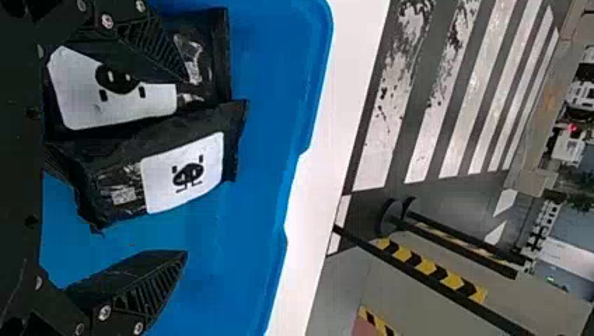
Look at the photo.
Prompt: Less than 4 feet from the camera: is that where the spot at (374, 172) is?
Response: No.

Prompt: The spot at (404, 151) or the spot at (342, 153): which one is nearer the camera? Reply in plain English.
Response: The spot at (342, 153) is closest.

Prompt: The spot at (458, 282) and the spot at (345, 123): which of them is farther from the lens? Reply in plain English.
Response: That's the spot at (458, 282).

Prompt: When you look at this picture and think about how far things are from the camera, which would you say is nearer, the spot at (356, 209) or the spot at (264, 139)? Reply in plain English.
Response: Going with the spot at (264, 139).

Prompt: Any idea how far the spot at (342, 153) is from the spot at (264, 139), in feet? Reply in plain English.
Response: My estimate is 0.6 feet.

